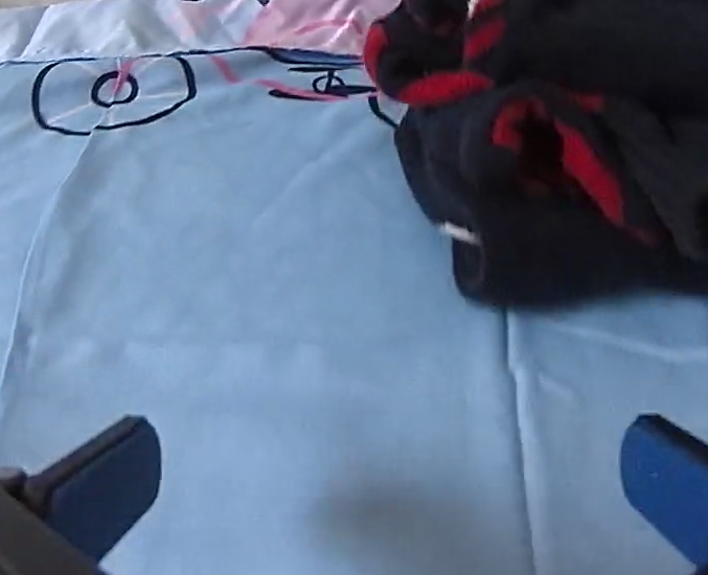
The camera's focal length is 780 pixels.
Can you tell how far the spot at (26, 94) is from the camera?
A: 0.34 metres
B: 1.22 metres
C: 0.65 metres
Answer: A: 0.34 metres
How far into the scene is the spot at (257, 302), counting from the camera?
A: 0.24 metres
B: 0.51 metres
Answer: A: 0.24 metres
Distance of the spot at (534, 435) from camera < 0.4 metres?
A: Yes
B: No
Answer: A: Yes
